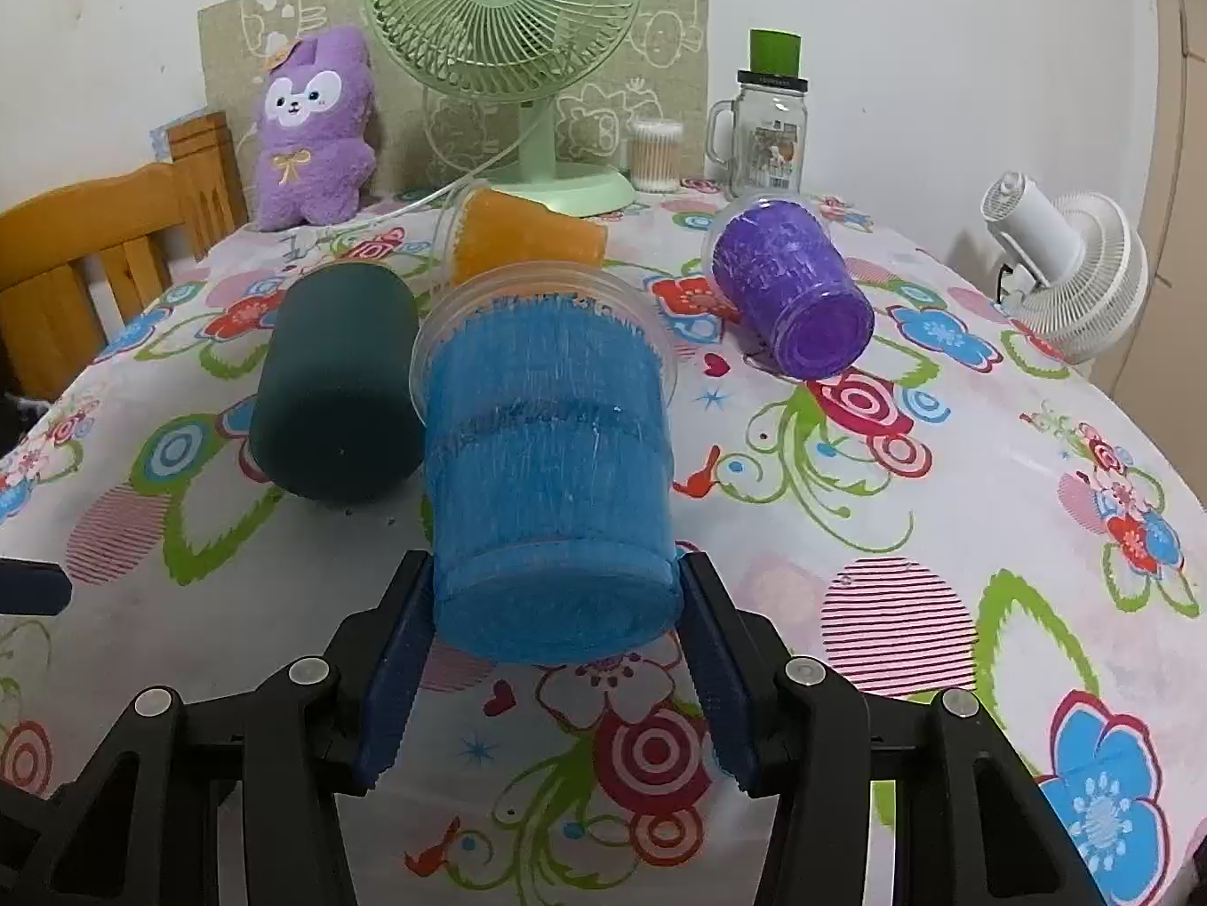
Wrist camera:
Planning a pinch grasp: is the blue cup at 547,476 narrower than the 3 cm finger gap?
no
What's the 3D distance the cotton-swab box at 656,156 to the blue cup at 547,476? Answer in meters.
0.514 m
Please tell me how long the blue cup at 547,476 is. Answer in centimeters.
9.8 cm
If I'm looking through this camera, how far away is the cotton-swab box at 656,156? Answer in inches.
20.2 in
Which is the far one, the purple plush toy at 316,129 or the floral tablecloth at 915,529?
the purple plush toy
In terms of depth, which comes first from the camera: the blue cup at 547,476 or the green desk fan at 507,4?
the blue cup
